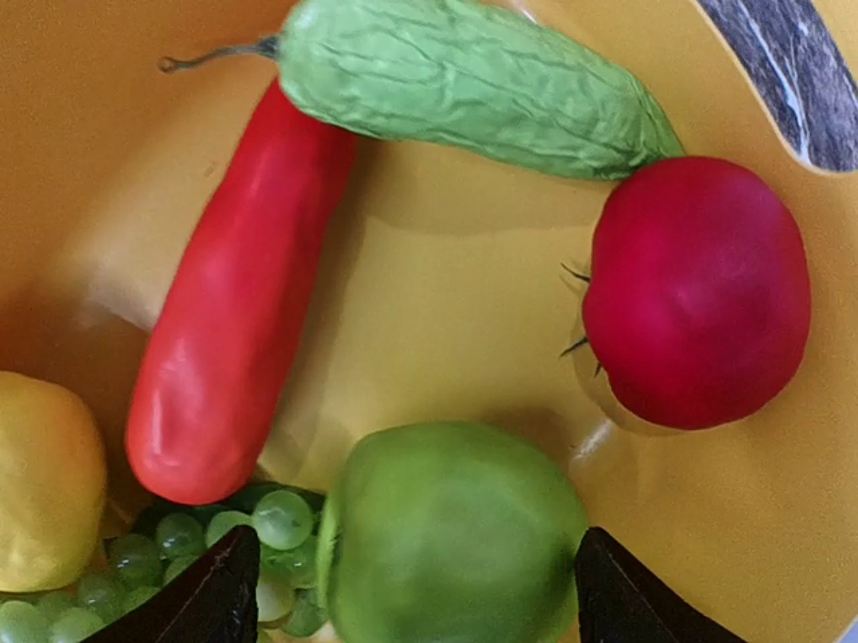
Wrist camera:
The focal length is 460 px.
If the image is split into two equal columns numbered 0 and 1 from the left, which holds the red round fruit seen at (699,295), column 1 or column 0?
Answer:
column 1
When laying out callouts, which side of the yellow round fruit seen at (51,449), left or right, is farther from the gripper?
Answer:
left
Which edge should a side-to-side scan start from, left or right, if the red round fruit seen at (699,295) is meant to come after the yellow round fruit seen at (51,449)?
Answer:
left
